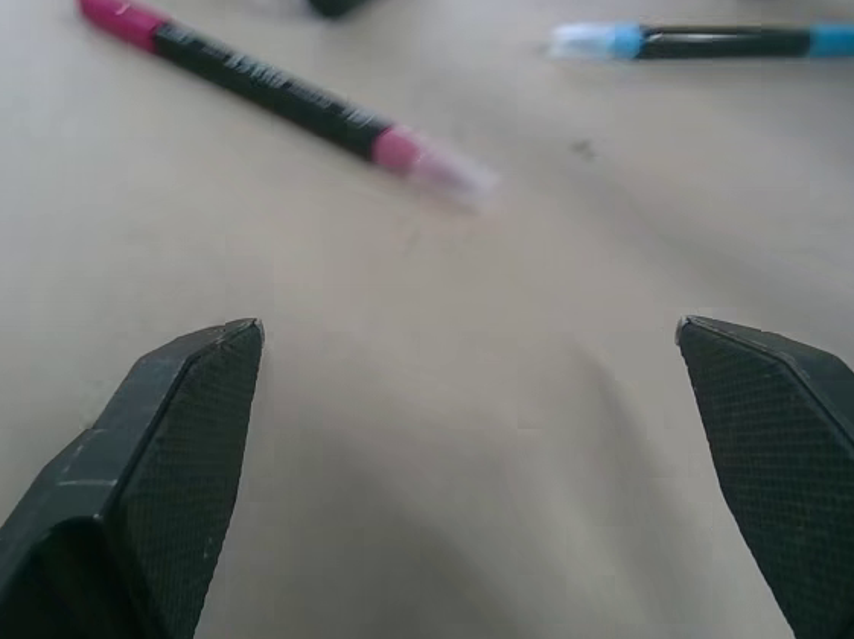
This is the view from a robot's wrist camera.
- the magenta pen located at column 384, row 143 grasp width: 0.4 inches
- nearer item, the magenta pen located at column 384, row 143 vs the blue-ended pen located at column 577, row 40: The magenta pen
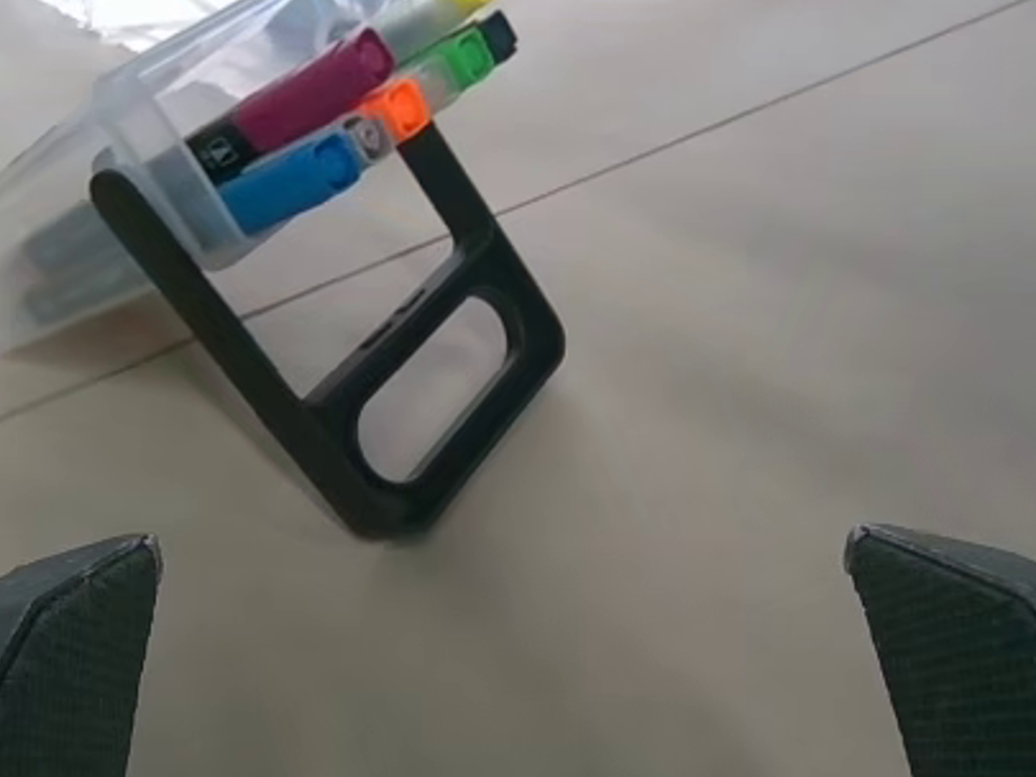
- the magenta-capped pen located at column 321, row 90 grasp width: 0.4 inches
